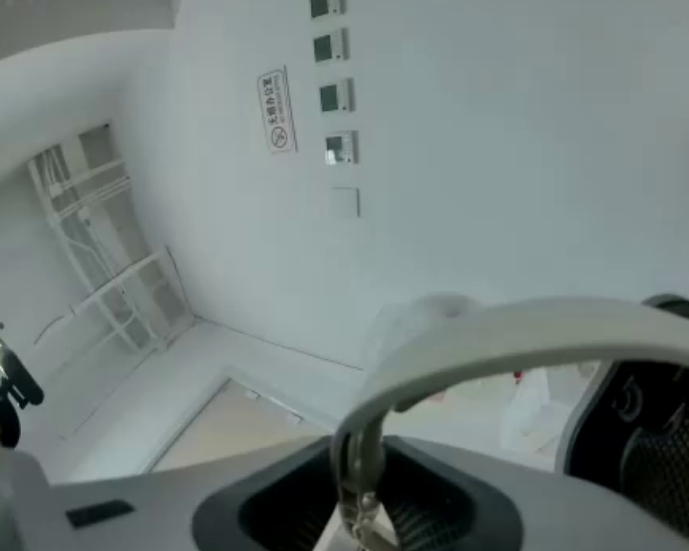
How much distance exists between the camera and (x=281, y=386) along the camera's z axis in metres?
1.10

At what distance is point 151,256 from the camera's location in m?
1.32

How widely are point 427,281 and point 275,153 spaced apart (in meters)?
0.54

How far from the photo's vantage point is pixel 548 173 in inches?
14.70

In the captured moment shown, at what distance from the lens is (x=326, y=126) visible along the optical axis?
21.17 inches

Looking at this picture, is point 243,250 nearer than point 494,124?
No

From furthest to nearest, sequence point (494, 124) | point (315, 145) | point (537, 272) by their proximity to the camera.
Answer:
point (315, 145)
point (537, 272)
point (494, 124)

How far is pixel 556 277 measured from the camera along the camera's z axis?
0.45m

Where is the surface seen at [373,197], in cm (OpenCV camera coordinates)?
(7.0, -19.1, 58.2)

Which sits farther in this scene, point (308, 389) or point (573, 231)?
point (308, 389)

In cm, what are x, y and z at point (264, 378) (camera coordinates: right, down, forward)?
(-42.8, 52.8, 114.6)

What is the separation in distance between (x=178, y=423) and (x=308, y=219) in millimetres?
1272

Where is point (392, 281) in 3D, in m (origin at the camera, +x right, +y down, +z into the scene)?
(0.139, 0.017, 0.683)

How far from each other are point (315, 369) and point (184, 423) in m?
0.80

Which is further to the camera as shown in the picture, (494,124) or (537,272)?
(537,272)

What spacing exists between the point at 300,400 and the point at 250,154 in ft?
3.37

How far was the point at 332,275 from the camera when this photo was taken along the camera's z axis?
2.549 feet

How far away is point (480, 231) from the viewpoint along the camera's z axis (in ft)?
1.64

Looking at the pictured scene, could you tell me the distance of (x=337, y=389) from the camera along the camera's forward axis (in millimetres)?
1039

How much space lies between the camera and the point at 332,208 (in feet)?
2.13

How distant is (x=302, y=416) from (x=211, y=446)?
0.52 meters

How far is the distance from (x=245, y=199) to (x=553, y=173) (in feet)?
2.73

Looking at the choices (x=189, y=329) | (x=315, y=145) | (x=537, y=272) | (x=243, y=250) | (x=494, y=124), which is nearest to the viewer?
(x=494, y=124)
